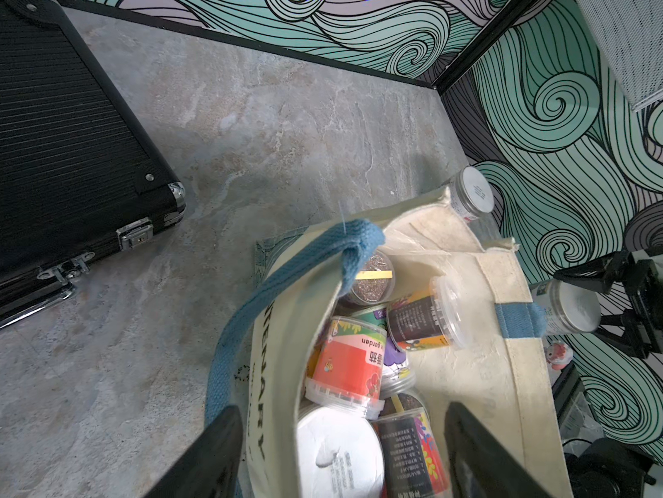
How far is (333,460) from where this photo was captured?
0.21 meters

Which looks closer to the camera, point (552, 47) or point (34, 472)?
point (34, 472)

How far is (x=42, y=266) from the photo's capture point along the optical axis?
8.28 inches

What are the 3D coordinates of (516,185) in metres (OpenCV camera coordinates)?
(0.461, -0.146, 0.674)

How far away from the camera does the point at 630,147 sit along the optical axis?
507 millimetres

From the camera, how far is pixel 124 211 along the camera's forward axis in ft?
0.78

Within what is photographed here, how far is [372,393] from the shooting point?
22.8 centimetres

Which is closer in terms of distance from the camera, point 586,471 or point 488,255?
point 488,255

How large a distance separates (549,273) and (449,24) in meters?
0.58

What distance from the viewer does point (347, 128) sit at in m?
0.51

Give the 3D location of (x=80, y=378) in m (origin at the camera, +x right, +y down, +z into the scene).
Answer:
(-0.206, 0.100, 0.237)

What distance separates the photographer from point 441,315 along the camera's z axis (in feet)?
0.84

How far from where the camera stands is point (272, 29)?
476 mm

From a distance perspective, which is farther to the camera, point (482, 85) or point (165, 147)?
point (482, 85)

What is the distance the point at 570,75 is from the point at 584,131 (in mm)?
109

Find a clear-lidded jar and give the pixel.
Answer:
(428, 316)

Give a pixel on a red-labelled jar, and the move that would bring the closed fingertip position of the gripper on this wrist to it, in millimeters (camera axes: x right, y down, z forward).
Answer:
[349, 362], offset (11, 37, 137)

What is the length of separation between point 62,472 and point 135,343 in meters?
0.09

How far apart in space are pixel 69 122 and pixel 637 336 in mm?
675
